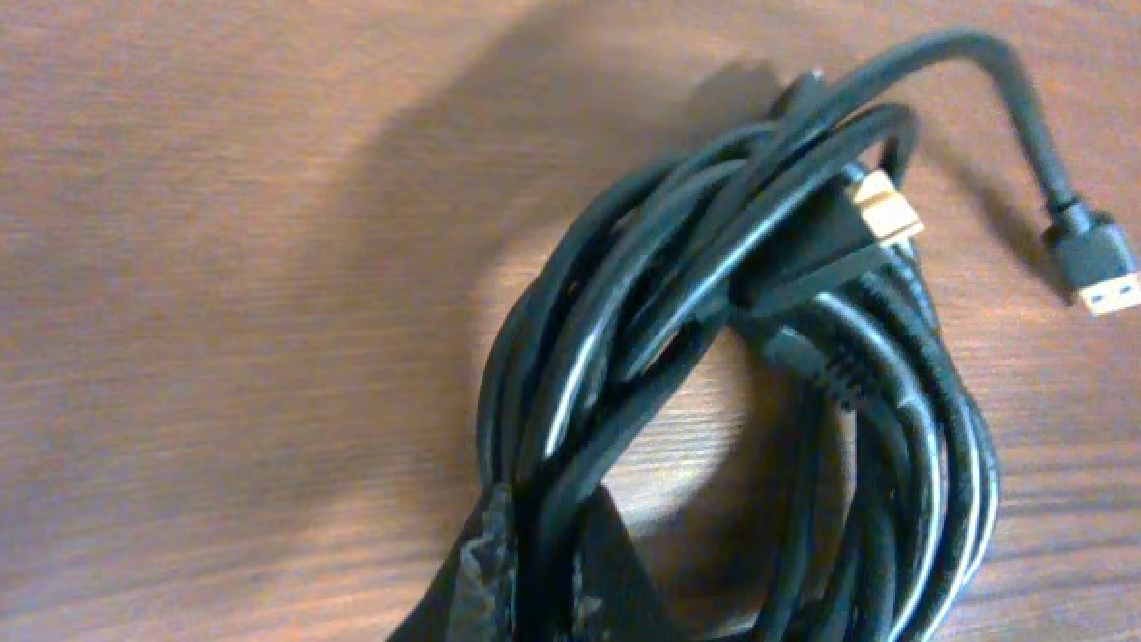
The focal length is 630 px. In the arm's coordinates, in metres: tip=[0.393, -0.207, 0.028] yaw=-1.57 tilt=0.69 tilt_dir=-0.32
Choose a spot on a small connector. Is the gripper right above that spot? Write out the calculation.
Small connector: at (1087, 244)
Going straight down, the gripper lands at: (552, 517)
Offset right in the image ~ 0.164 m
Offset up in the image ~ 0.065 m
Image right, in the arm's axes = (cos(yaw), sin(yaw)) = (cos(-1.57), sin(-1.57)) = (0.001, -1.000)
Image up, in the arm's axes = (-sin(yaw), cos(yaw)) = (1.000, 0.001)
Move = offset right * image right + offset up * image up = 0.164 * (0.001, -1.000) + 0.065 * (1.000, 0.001) = (0.065, -0.164) m
New position = tip + move = (0.393, -0.207) + (0.065, -0.164) = (0.458, -0.371) m
Length of the move = sqrt(0.065**2 + (-0.164)**2) = 0.176 m
Lined up (within 0.02 m)? 0.176 >= 0.02, so no
